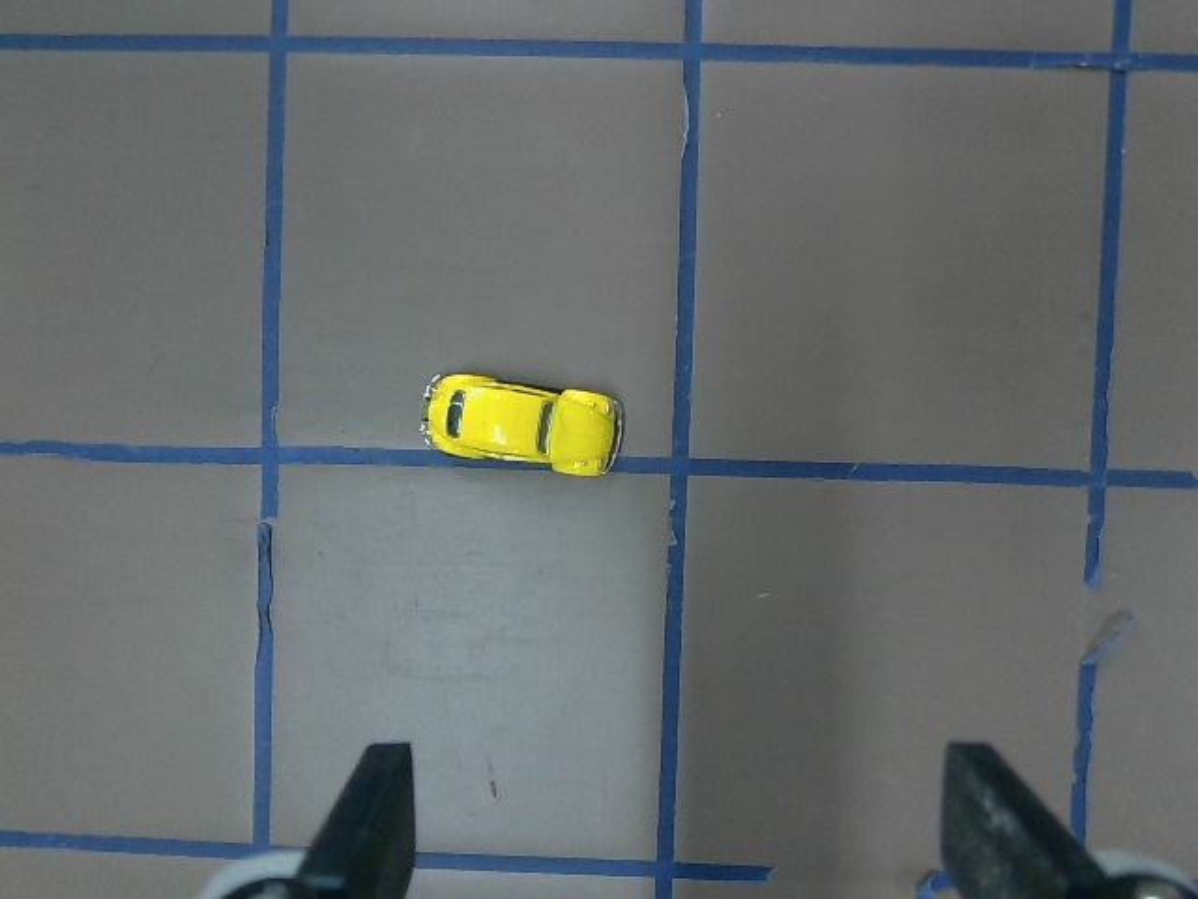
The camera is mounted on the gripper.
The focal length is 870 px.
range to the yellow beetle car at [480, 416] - 47 centimeters
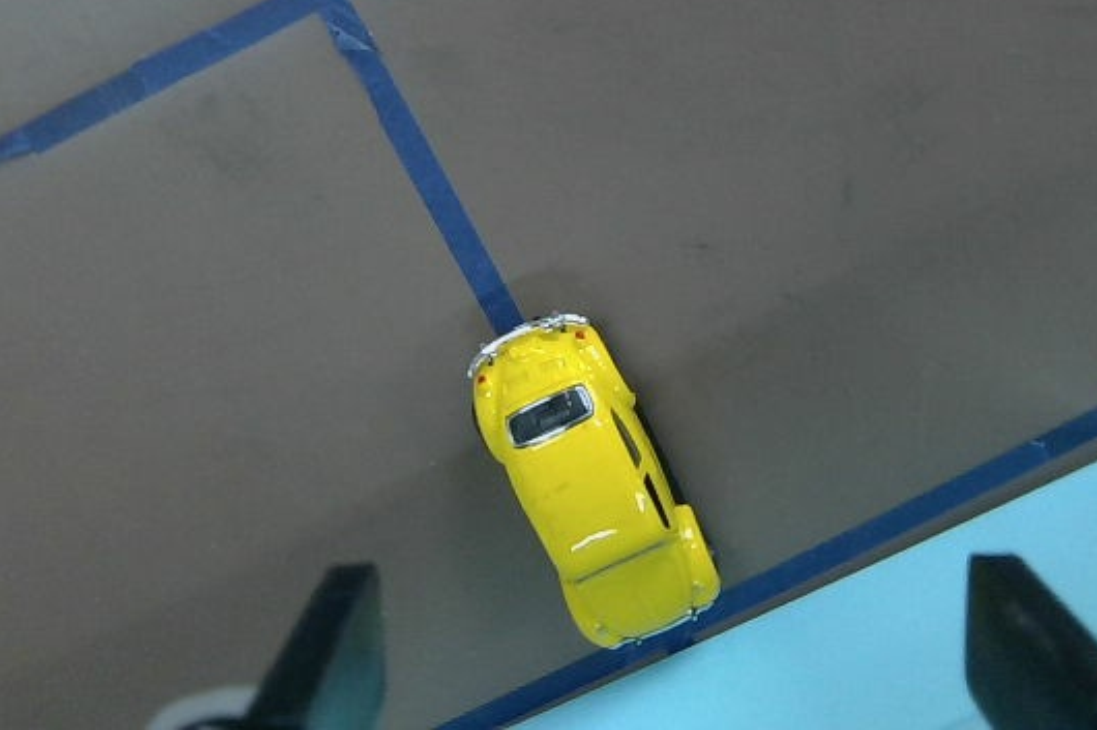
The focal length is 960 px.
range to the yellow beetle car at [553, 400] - 28 centimeters
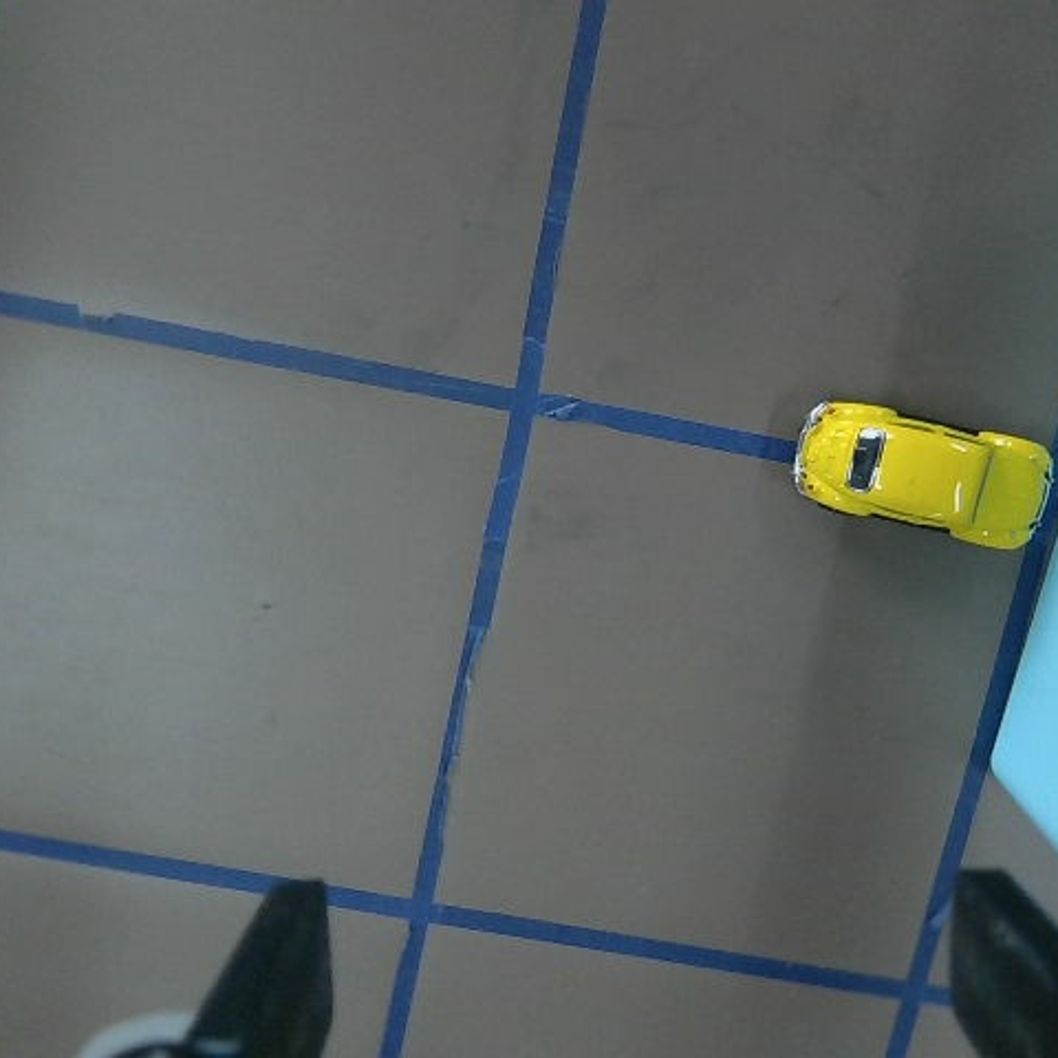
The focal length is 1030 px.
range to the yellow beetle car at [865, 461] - 42 centimeters
